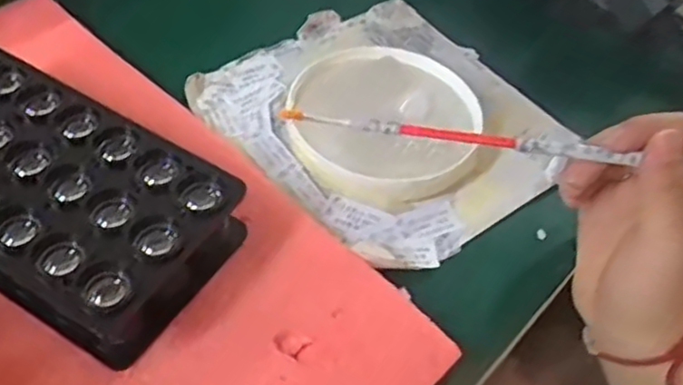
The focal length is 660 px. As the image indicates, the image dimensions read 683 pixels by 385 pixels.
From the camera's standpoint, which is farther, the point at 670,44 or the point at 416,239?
the point at 670,44

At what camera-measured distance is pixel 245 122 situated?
1.369 feet

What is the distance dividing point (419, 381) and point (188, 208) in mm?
137

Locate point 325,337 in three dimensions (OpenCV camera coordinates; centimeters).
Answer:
(-0.8, 7.0, 31.5)

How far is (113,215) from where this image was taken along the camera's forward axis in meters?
0.310

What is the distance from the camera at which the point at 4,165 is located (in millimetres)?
319

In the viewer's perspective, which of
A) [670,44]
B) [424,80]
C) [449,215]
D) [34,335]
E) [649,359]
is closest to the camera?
[34,335]

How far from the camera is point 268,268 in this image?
341 millimetres

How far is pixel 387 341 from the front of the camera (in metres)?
0.315

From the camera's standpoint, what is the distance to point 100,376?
29.1 centimetres

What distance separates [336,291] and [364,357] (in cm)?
3.8

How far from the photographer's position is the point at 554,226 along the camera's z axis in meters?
0.383

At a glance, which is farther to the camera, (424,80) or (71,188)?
(424,80)

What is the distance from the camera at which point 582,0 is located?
50.6 cm

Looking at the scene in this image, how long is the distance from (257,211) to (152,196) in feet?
0.209

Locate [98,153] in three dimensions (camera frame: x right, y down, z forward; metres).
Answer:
(-0.122, -0.019, 0.329)

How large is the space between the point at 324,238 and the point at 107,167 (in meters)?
0.117

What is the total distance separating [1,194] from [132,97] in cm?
12.3

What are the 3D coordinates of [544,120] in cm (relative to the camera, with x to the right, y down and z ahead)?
(13.5, -4.8, 44.2)

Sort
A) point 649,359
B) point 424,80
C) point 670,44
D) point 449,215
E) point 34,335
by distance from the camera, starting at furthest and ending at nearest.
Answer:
point 670,44 > point 424,80 > point 449,215 > point 649,359 > point 34,335

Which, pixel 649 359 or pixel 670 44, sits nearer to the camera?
pixel 649 359

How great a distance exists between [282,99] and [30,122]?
151mm

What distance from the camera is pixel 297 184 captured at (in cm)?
38.8
